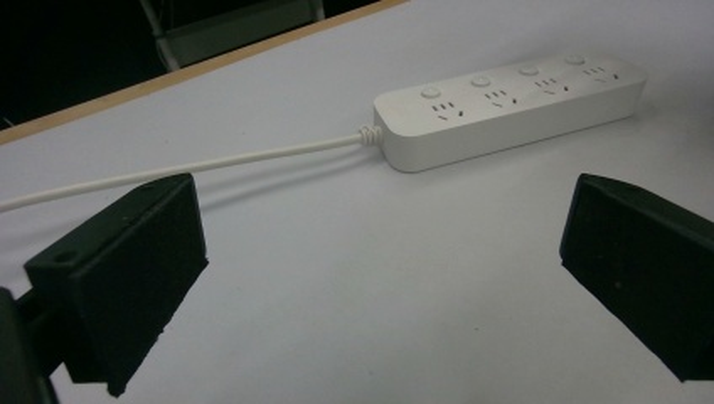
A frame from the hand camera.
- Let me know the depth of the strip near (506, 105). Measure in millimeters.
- approximately 262 millimeters
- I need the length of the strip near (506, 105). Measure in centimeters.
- approximately 20.3 centimeters
